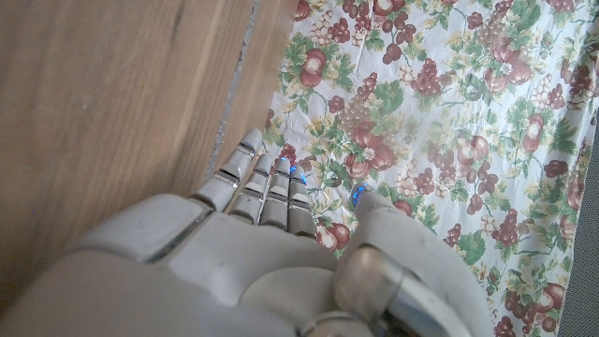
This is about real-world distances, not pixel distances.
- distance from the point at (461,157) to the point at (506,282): 32.7 centimetres
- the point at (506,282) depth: 55.2 centimetres
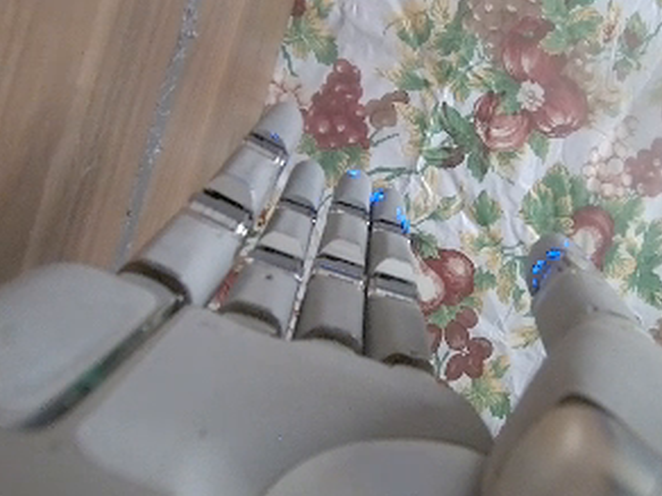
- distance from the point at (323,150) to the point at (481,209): 18.5 centimetres
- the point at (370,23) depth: 53.0 centimetres
